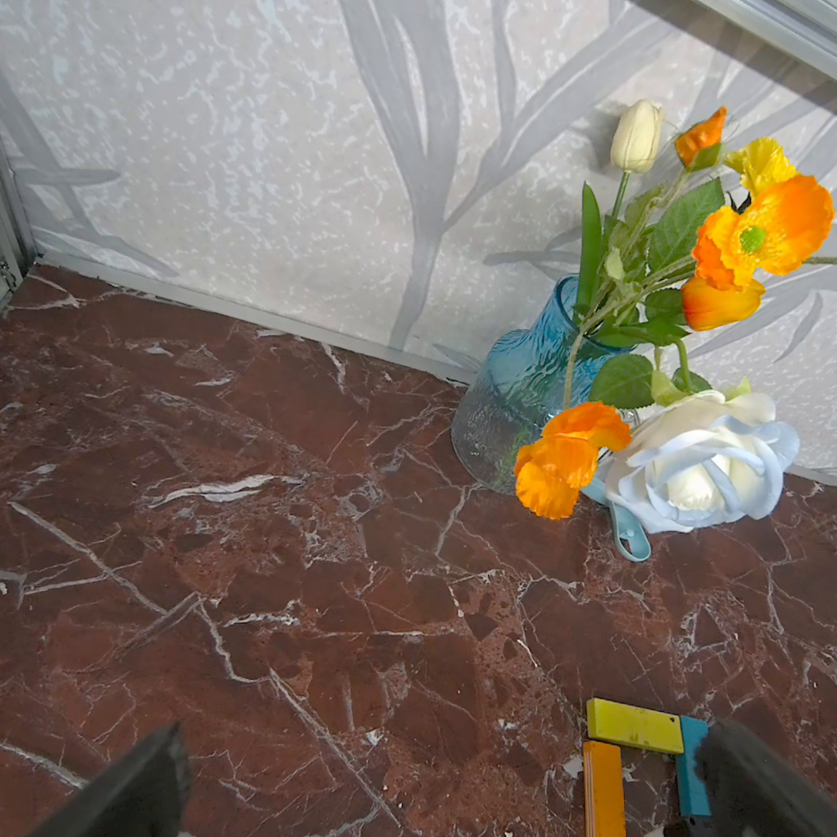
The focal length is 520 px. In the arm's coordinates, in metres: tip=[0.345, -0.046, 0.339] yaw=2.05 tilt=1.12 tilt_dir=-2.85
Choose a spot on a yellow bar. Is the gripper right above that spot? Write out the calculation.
Yellow bar: pixel (625, 725)
Spot straight below the gripper: (277, 823)
Error right in the picture ≈ 0.282 m
Error up in the picture ≈ 0.069 m
Picture right, in the arm's axes = (cos(yaw), sin(yaw)) = (cos(2.05), sin(2.05)) = (-0.461, 0.887)
Picture up, in the arm's axes = (-sin(yaw), cos(yaw)) = (-0.887, -0.461)
Move = error right × picture right + error up × picture up = 0.282 × (-0.461, 0.887) + 0.069 × (-0.887, -0.461) = (-0.191, 0.218) m
Goal = tip + move = (0.345, -0.046) + (-0.191, 0.218) = (0.154, 0.172) m
Distance to move = √((-0.191)² + 0.218²) = 0.290 m
Lined up (within 0.02 m)? 0.290 ≥ 0.02, so no
